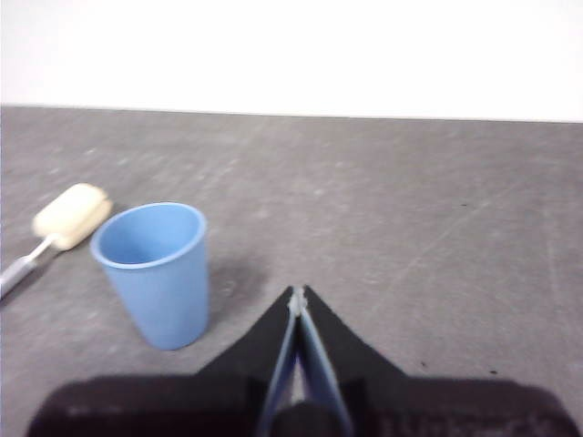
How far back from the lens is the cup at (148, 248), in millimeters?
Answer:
About 345 mm from the camera.
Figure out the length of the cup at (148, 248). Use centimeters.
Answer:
around 11.9 cm
